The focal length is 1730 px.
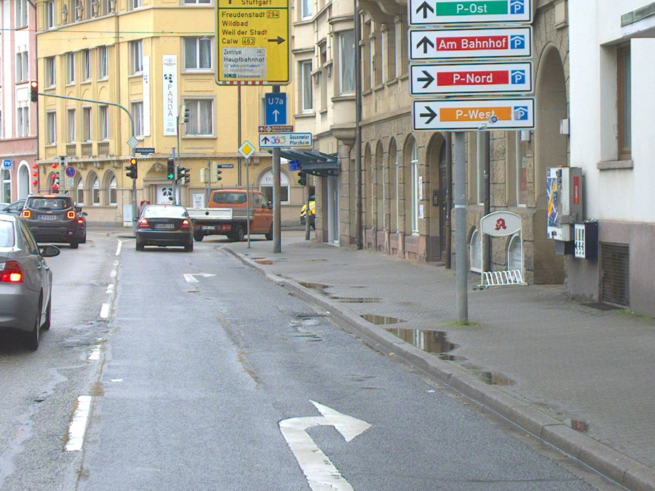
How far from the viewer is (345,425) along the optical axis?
12173mm

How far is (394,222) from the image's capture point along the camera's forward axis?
45602mm

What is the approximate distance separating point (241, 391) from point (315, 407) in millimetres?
1195

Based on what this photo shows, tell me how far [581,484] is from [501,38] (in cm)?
1150

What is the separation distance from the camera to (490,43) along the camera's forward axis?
21024 millimetres

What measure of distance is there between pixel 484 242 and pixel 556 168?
18.5 ft

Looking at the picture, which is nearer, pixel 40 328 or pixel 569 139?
pixel 40 328

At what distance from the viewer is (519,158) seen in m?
29.5

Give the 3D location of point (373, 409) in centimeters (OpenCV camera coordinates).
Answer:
(36, 126, 1344)

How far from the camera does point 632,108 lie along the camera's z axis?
23.4m

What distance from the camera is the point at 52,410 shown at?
12.7 m

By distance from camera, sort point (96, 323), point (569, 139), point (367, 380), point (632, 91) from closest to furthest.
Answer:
point (367, 380), point (96, 323), point (632, 91), point (569, 139)

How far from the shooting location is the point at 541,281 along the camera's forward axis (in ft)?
89.7

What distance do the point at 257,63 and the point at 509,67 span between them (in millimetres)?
26916

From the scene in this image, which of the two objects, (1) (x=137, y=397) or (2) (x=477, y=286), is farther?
(2) (x=477, y=286)

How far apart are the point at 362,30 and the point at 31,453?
40.4m

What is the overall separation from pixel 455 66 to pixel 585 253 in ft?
16.0

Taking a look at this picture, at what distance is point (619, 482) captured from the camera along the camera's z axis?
33.5ft

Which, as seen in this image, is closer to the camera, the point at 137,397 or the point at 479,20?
the point at 137,397

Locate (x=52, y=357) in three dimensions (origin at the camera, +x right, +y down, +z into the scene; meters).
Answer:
(-2.61, 1.06, 16.43)

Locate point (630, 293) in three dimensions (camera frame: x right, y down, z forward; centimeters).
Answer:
(404, 63, 2327)

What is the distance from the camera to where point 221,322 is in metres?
21.3

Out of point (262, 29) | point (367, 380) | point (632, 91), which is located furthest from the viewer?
point (262, 29)
